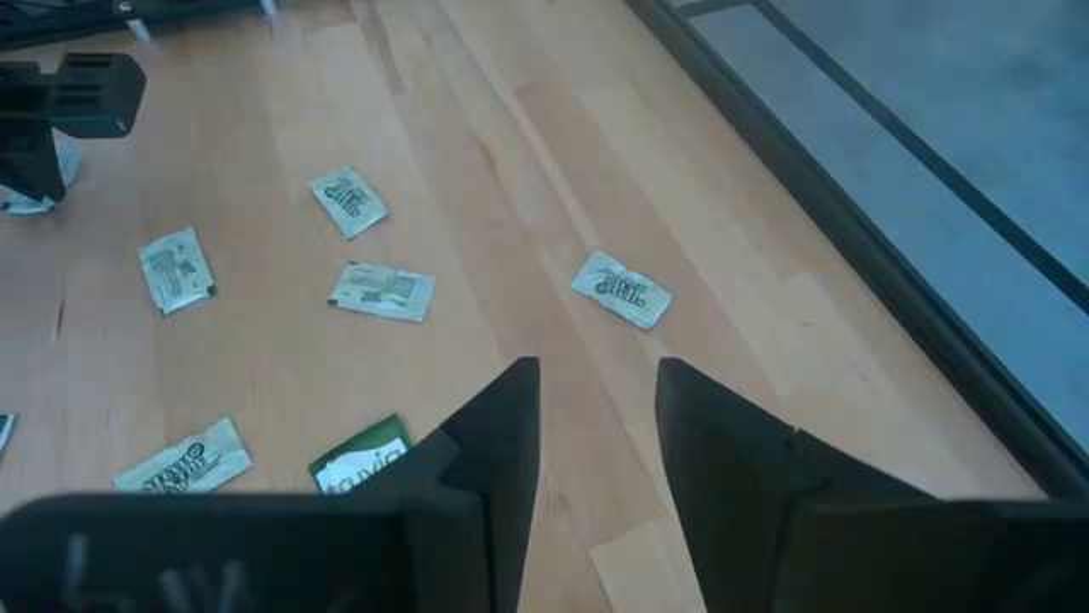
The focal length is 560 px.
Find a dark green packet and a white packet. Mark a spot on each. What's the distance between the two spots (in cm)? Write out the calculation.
Dark green packet: pixel (364, 453), depth ~ 29.6 cm
White packet: pixel (625, 292), depth ~ 35.6 cm
Difference in the image plane ~ 17.3 cm
Depth difference = 35.6 - 29.6 = 6.0 cm
Straight-line distance = sqrt(difference in the image plane**2 + depth difference**2) = sqrt(17.3**2 + 6.0**2) = 18.3 cm
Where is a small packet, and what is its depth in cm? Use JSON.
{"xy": [172, 257], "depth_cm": 36.0}
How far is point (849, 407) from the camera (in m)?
0.32
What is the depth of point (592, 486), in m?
0.29
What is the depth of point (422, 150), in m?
0.42
